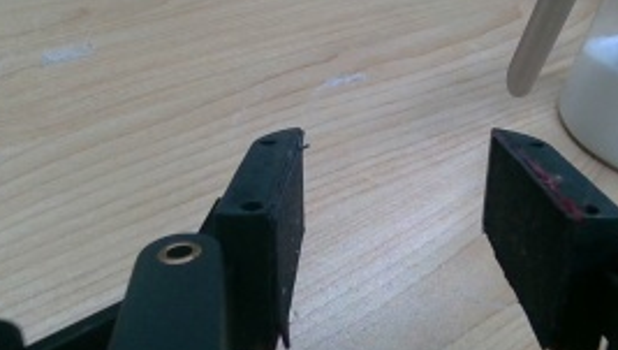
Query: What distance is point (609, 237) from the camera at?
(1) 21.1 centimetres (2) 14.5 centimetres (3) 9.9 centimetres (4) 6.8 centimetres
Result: 4
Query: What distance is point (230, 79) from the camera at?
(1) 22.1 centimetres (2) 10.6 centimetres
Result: 1
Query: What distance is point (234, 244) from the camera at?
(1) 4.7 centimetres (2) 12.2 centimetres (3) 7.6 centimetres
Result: 3
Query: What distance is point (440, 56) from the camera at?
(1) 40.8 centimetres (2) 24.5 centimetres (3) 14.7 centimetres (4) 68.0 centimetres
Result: 2
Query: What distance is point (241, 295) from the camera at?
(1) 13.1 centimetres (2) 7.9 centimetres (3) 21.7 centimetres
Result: 2
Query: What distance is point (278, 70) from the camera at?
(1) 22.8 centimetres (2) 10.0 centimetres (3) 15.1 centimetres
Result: 1
